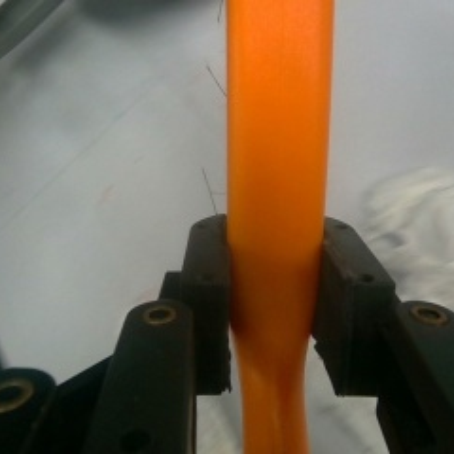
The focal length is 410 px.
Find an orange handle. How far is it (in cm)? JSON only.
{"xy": [279, 29], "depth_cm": 8.0}
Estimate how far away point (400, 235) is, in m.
0.204
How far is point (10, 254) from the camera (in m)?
0.278
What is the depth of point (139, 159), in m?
0.265
